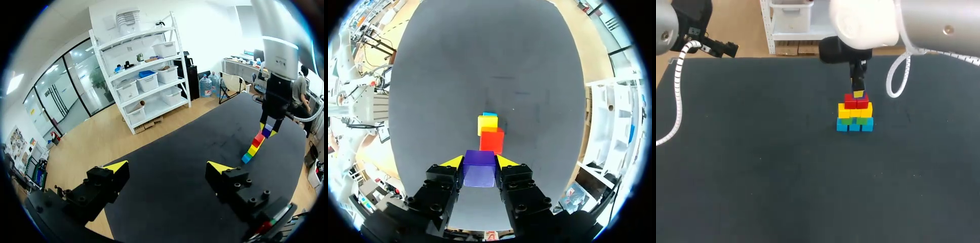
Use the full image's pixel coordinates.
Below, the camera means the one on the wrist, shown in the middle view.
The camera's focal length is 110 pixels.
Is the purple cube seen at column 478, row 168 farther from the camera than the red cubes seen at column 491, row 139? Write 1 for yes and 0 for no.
0
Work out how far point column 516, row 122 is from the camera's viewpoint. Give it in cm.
25 cm
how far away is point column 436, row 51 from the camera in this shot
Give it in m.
0.24 m
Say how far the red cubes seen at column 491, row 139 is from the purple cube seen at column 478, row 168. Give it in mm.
50 mm
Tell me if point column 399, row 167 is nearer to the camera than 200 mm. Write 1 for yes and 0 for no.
0
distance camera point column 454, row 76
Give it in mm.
244 mm
